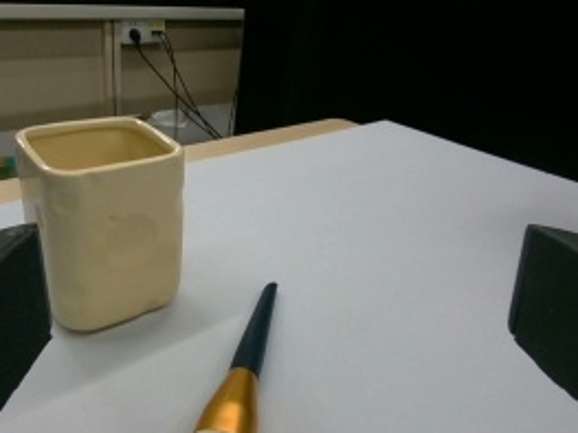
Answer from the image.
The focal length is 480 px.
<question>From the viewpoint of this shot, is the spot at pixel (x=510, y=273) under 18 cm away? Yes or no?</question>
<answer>no</answer>
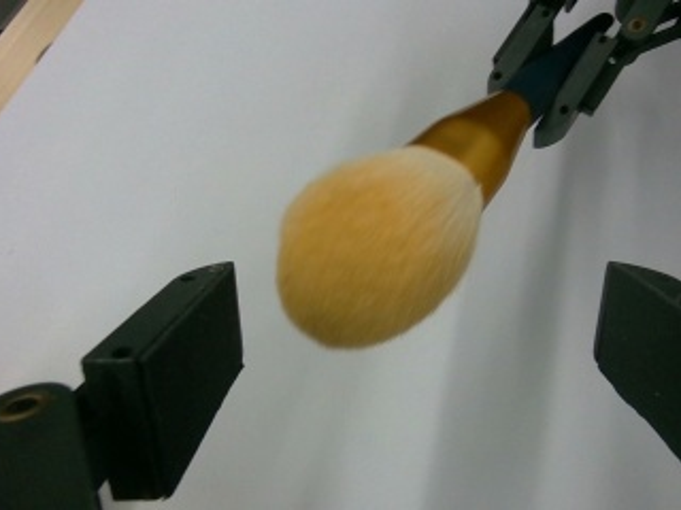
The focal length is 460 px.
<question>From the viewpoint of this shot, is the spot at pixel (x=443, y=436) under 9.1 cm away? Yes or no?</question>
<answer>no</answer>
